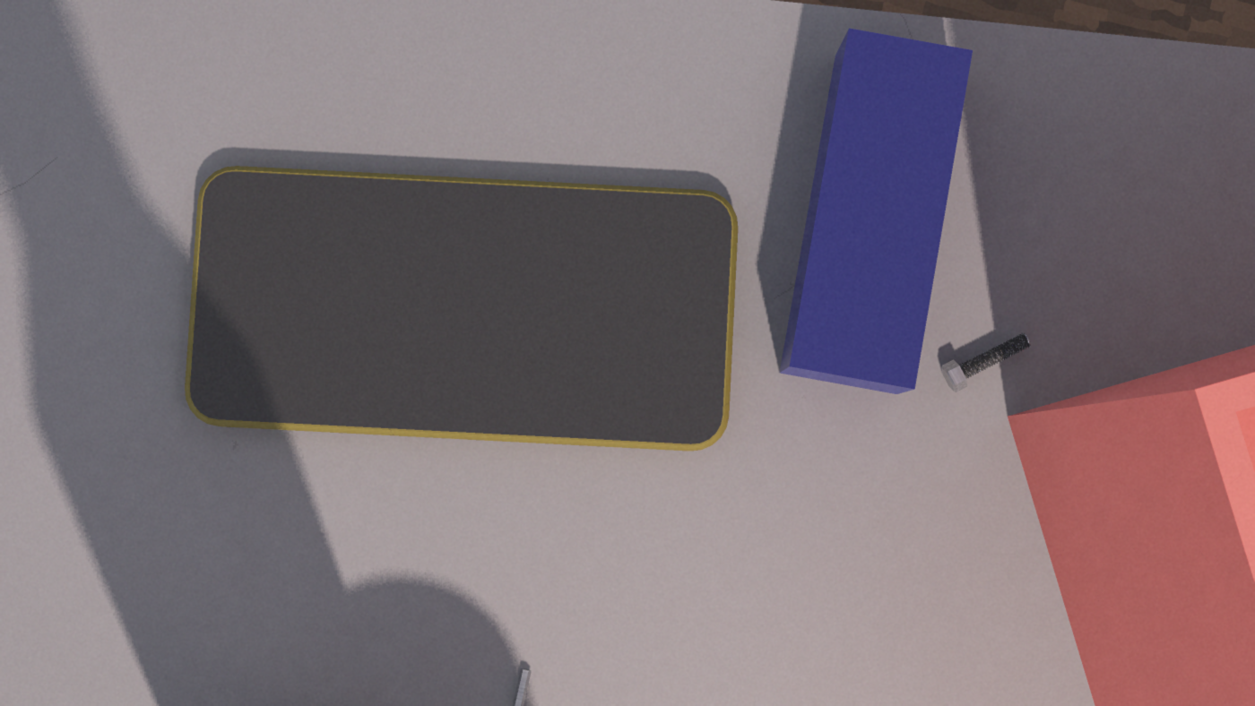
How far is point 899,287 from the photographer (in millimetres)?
481

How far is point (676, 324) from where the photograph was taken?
50.5cm

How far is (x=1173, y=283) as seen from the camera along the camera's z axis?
0.514 metres

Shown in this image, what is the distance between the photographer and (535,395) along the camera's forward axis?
50.3cm

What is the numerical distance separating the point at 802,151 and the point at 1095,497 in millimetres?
142

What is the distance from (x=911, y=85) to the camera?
48.5cm

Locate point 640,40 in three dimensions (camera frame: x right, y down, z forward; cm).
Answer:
(0.4, -9.5, 51.9)

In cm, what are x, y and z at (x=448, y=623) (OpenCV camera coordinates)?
(-5.3, 8.0, 50.7)

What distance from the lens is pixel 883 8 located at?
1.419 metres

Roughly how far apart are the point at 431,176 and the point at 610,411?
88 mm

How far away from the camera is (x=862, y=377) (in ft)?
1.573

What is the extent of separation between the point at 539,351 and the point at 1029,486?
151 mm

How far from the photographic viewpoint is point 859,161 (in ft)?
1.586

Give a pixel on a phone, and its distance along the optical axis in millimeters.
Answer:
(462, 308), 505 millimeters

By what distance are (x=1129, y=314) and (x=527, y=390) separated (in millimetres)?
182
